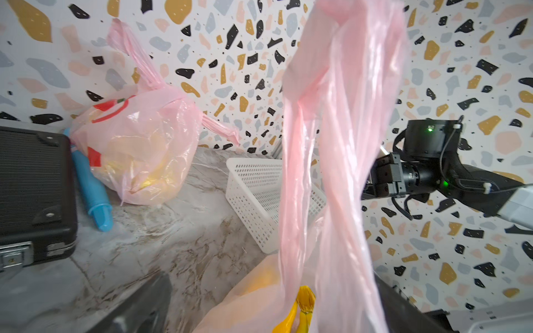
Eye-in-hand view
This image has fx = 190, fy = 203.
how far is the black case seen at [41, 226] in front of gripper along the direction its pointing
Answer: Around 11cm
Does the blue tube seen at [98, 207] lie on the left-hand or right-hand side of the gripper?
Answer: Left
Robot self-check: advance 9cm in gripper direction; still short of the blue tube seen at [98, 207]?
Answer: Yes
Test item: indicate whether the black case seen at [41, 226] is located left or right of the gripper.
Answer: Left
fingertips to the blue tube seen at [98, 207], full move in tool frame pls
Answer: Left: 26cm / down: 9cm / forward: 18cm
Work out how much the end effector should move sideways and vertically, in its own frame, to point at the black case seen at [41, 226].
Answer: Left: 26cm / down: 6cm
